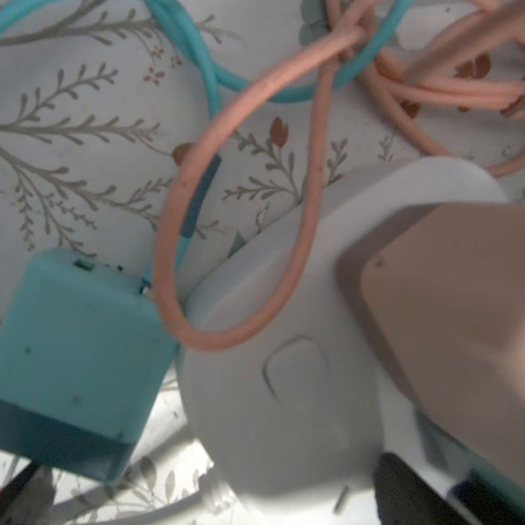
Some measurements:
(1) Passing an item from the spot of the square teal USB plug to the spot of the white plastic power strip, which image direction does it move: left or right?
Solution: right
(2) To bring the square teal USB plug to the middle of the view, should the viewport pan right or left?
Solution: left
